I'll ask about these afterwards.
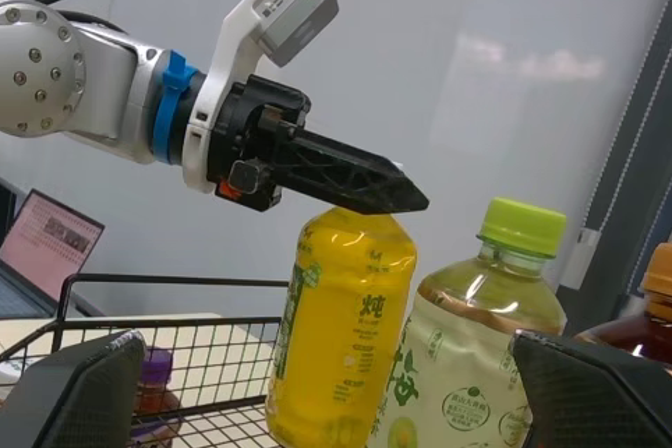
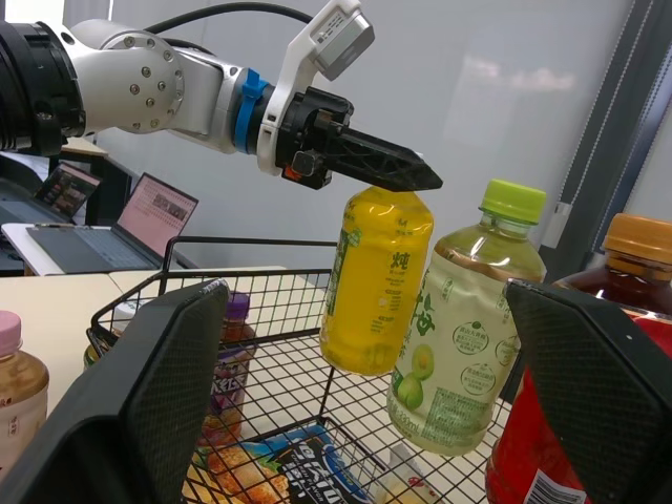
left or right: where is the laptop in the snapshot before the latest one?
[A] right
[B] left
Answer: [B] left
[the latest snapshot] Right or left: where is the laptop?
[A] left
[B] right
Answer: [A] left
